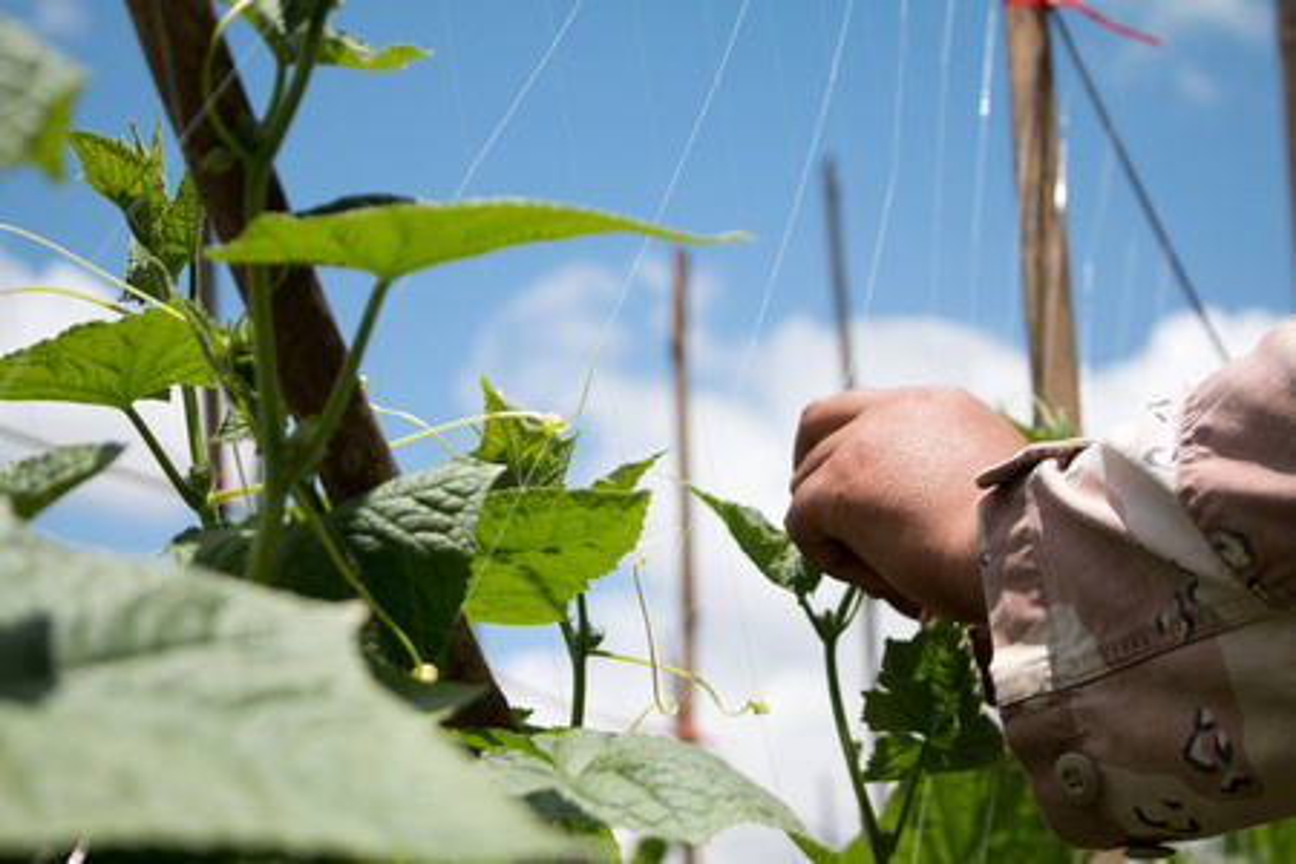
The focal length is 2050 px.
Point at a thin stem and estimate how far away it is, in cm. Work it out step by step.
Location: (266, 424)
Edges: (249, 188), (269, 574)
Apparent span = √((269 - 249)² + (574 - 188)²) = 387 px
True span ≈ 10.5 cm
Distance = focal length × true span / apparent span = 2050 × 10.5 / 387 = 55.6 cm
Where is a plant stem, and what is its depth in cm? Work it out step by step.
Location: (347, 375)
Edges: (295, 479), (384, 280)
Apparent span = √((384 - 295)² + (479 - 280)²) = 218 px
True span ≈ 5.9 cm
Distance = focal length × true span / apparent span = 2050 × 5.9 / 218 = 55.5 cm
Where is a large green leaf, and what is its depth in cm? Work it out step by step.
Location: (421, 234)
Edges: (208, 252), (738, 234)
Apparent span = √((738 - 208)² + (252 - 234)²) = 530 px
True span ≈ 13.7 cm
Distance = focal length × true span / apparent span = 2050 × 13.7 / 530 = 53.0 cm
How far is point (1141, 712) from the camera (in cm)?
78.3
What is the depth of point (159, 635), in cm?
42.8
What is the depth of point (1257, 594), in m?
0.753
